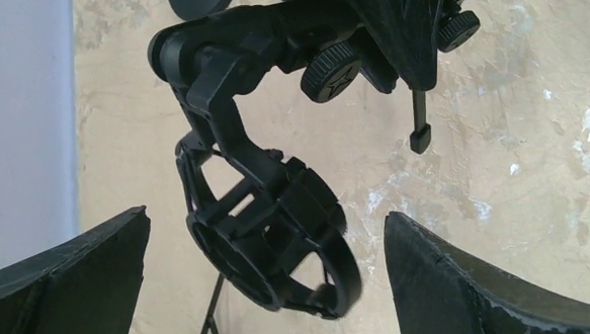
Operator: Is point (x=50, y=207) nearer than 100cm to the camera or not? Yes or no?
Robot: yes
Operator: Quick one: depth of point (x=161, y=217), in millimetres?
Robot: about 579mm
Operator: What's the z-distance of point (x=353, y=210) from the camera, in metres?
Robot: about 0.456m
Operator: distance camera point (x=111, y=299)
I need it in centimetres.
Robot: about 11.5cm
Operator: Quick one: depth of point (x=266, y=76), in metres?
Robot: about 0.513m
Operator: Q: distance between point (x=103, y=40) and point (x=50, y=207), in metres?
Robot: about 0.268m
